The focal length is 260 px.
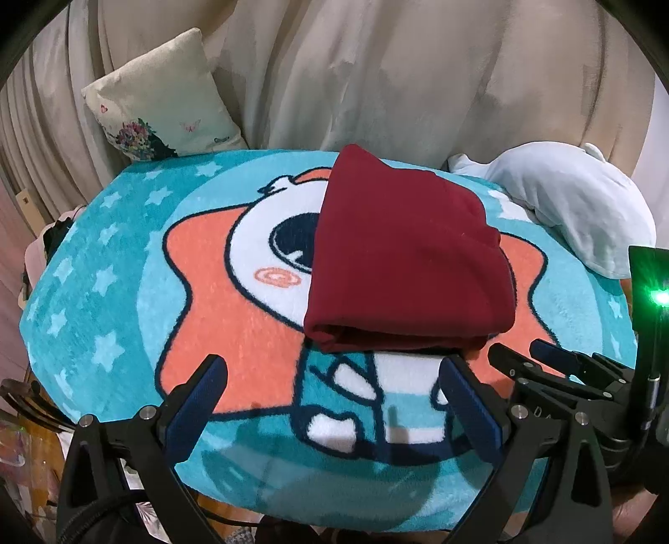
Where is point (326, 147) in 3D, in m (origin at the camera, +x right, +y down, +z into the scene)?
(-0.014, -0.270, 0.467)

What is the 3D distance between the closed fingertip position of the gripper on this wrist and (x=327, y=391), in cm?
9.0

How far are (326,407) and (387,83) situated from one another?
0.470 metres

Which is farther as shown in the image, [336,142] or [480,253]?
[336,142]

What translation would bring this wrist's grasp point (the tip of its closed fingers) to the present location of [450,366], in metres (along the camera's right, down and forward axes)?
(0.051, 0.002, -0.031)

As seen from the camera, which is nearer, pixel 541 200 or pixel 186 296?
pixel 186 296

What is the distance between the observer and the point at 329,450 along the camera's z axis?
17.1 centimetres

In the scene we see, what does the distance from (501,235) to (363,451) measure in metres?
0.340

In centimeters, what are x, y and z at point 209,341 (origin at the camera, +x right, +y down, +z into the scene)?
(-11.7, 5.6, 22.0)

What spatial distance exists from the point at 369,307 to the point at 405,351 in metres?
0.068

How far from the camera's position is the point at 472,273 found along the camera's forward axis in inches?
7.25

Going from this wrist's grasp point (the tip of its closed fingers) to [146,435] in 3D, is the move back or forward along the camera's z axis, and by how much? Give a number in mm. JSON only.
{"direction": "back", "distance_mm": 78}

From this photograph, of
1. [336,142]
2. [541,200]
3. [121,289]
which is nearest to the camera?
[121,289]

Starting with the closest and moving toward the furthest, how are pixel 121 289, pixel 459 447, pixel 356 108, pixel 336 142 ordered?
pixel 459 447 < pixel 121 289 < pixel 356 108 < pixel 336 142

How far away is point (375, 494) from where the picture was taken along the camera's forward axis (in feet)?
0.484

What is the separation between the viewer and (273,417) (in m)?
0.184

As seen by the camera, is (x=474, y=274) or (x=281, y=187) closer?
(x=474, y=274)

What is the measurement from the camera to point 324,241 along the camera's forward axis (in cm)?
23.7

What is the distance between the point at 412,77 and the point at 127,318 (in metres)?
0.538

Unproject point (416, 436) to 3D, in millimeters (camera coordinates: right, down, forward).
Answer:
(68, 126, 176)

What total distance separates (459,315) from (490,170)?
40.0cm

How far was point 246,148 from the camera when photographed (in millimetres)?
476

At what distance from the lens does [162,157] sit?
42.0 cm

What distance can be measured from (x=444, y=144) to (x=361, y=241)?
14.14 inches

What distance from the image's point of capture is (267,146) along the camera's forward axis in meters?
0.479

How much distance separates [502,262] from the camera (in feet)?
0.581

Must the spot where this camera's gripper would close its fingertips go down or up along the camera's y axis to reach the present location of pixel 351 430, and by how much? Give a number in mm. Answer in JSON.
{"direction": "down", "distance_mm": 84}
